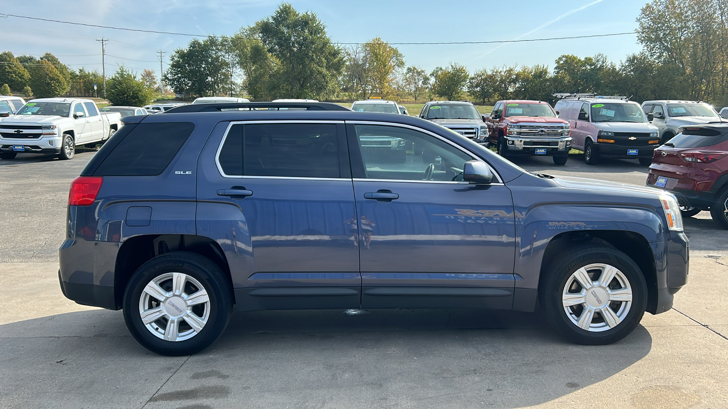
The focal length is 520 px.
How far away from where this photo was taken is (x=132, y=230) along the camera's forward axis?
3.89 meters

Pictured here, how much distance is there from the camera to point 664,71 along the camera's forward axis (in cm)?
3925

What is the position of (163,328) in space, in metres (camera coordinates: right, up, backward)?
(-1.54, -0.96, -4.02)

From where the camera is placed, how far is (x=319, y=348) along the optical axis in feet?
13.5

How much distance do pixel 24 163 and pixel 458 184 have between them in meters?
17.7

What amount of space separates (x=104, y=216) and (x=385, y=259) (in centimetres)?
213

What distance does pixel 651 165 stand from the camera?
921 cm

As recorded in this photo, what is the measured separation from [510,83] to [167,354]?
163 ft

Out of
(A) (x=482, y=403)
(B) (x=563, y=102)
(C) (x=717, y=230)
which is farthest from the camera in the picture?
(B) (x=563, y=102)

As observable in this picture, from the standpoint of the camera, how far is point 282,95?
60594 millimetres

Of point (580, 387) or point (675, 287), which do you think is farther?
point (675, 287)

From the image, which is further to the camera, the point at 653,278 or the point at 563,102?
the point at 563,102

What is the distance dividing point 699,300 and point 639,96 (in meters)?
40.9

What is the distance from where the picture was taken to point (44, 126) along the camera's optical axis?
56.7 ft

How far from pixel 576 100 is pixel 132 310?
19245 mm

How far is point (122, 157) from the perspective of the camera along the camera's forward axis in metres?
4.05

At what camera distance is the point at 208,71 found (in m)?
77.2

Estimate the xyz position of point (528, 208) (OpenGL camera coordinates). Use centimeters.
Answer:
(125, -3, -396)

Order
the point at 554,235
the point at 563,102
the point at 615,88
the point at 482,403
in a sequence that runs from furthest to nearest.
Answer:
the point at 615,88 > the point at 563,102 > the point at 554,235 > the point at 482,403

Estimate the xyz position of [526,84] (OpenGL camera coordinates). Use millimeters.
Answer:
(14916, 10994, -48000)

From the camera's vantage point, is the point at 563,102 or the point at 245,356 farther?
the point at 563,102

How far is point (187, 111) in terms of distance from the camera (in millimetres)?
4266

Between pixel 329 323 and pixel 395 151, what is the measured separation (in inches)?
66.0
